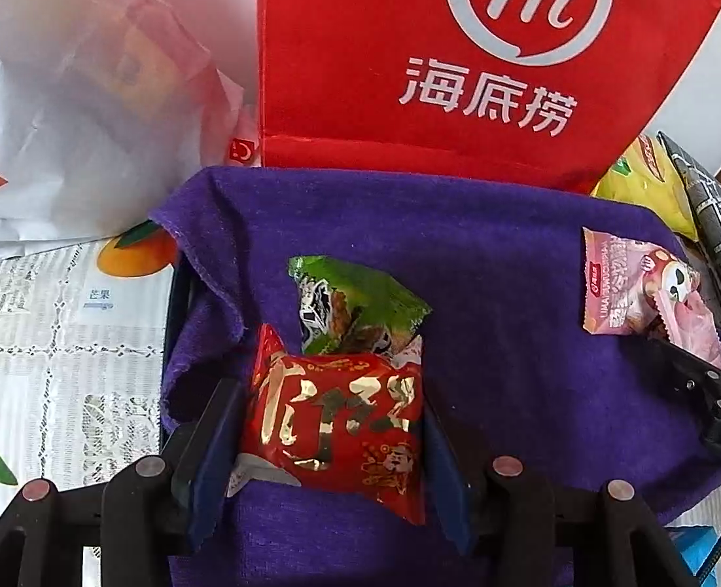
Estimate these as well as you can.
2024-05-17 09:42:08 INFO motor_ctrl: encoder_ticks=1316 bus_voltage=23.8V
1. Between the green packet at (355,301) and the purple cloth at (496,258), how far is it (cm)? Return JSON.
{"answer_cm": 13.0}
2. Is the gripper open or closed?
Open, around a packet
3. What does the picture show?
Gripper jaws are around a shiny red and gold packet on a purple cloth, with a green packet behind it, a pink packet to the right and a red bag with white Chinese characters at the back.
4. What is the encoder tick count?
1316 ticks
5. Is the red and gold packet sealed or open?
It looks sealed
